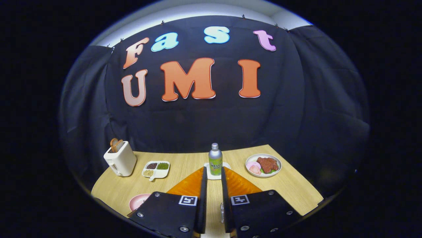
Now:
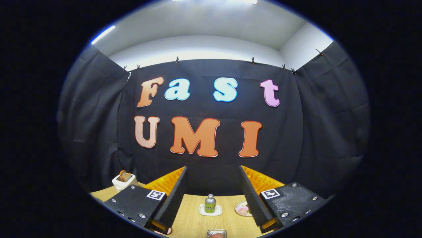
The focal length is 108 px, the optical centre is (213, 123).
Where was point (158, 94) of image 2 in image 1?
[144, 50]
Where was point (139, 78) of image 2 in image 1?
[123, 47]
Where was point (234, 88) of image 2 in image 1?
[226, 33]
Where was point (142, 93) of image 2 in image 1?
[127, 56]
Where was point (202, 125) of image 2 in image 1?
[195, 64]
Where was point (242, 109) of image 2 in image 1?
[237, 49]
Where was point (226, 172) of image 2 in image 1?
[227, 117]
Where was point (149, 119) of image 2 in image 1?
[137, 74]
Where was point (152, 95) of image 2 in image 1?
[138, 53]
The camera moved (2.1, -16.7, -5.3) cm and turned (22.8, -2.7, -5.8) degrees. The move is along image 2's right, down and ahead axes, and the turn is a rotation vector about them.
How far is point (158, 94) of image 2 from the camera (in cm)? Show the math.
In image 1: (144, 50)
Lens distortion: too large to triangulate
Depth by eye ≈ 82.5 cm
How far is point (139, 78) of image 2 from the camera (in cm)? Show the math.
In image 1: (123, 47)
Lens distortion: too large to triangulate
Depth by eye ≈ 86.6 cm
